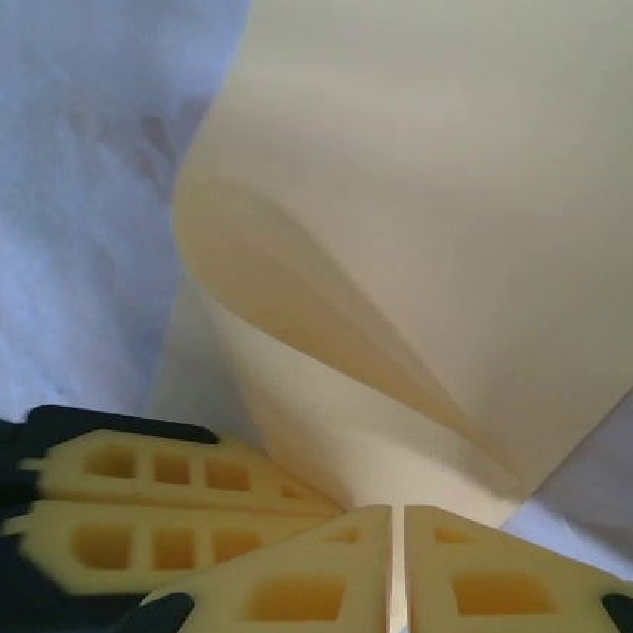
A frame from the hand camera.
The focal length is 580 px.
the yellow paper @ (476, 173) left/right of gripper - right
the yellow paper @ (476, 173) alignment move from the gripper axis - right by 12 mm, then up by 53 mm
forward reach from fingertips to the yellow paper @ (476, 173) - 22 mm
